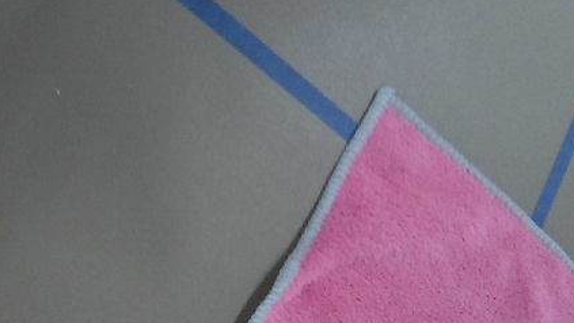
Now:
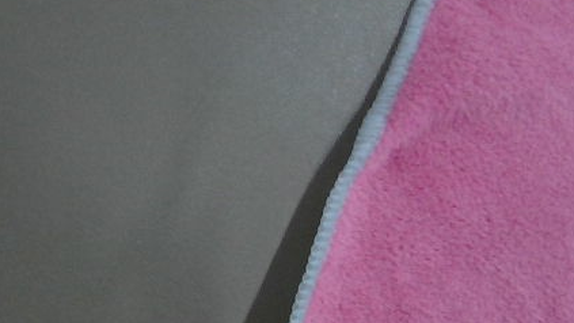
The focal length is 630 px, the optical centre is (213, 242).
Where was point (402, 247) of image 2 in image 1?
out of view
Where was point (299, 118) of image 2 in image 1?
[238, 262]
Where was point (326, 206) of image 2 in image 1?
out of view
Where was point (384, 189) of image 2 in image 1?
[297, 314]
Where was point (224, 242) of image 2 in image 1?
out of view
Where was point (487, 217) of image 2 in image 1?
out of view
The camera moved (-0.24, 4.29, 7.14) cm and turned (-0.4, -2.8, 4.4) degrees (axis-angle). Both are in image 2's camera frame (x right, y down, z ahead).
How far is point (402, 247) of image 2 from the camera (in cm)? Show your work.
Same point in image 1: out of view, so can't triangulate
Depth: about 20.0 cm
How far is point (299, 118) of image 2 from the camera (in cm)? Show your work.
Same point in image 1: (238, 262)
Lens distortion: small
With the camera's turn undone = (238, 262) rotated by (0.4, 2.8, -4.4) degrees = (270, 254)
Disparity in y = 254 - 118 = 136 px
Pixels from centre = 254 - 242 = 12 px
Depth = (focal length * move down - pixels from centre * move ahead) / disparity = (630 * 4.29 - 12 * 7.14) / 136 = (2702.7 - 85.68) / 136 = 2617.02 / 136 = 19.2 cm
